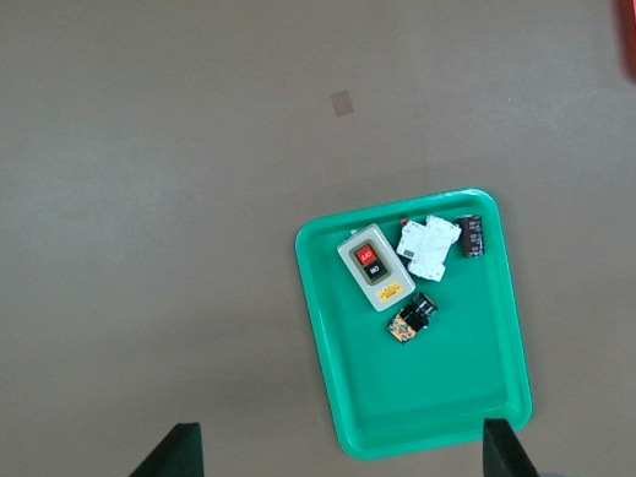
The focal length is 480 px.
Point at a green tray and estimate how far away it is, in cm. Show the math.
Position in the image: (424, 393)
Edges: (391, 204), (440, 446)
Size in the image = sqrt((440 - 391)^2 + (446 - 204)^2) = 247 px
Physical size ≈ 33.1 cm
Depth = focal length * physical size / size in the image = 480 * 33.1 / 247 = 64.3 cm
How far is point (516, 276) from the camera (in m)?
0.63
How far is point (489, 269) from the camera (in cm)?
62.5
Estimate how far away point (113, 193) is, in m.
0.63
